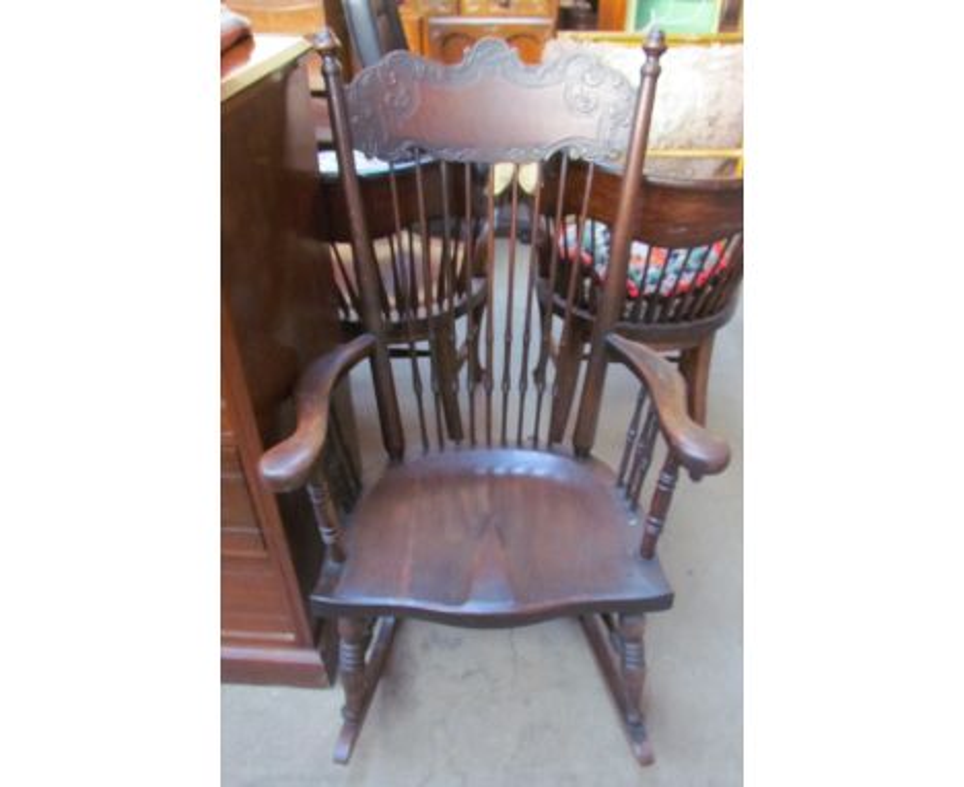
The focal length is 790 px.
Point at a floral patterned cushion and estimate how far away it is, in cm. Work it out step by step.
Location: (643, 260)
Opposite edges: (559, 248), (724, 268)
Size in pixels = √((724 - 559)² + (268 - 248)²) = 166 px
Physical size ≈ 35.4 cm
Distance from the camera = focal length × physical size / size in pixels = 790 × 35.4 / 166 = 168.5 cm
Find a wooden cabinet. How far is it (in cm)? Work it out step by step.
Location: (270, 357)
Opposite edges: (264, 36), (270, 678)
Size in pixels = √((270 - 264)² + (678 - 36)²) = 642 px
Physical size ≈ 98.9 cm
Distance from the camera = focal length × physical size / size in pixels = 790 × 98.9 / 642 = 121.7 cm
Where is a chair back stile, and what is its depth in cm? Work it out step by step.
Location: (361, 252)
Opposite edges: (324, 29), (398, 458)
Size in pixels = √((398 - 324)² + (458 - 29)²) = 435 px
Physical size ≈ 69.5 cm
Distance from the camera = focal length × physical size / size in pixels = 790 × 69.5 / 435 = 126.2 cm
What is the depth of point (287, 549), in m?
1.270
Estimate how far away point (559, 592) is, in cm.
112.7
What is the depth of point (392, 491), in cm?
131.5
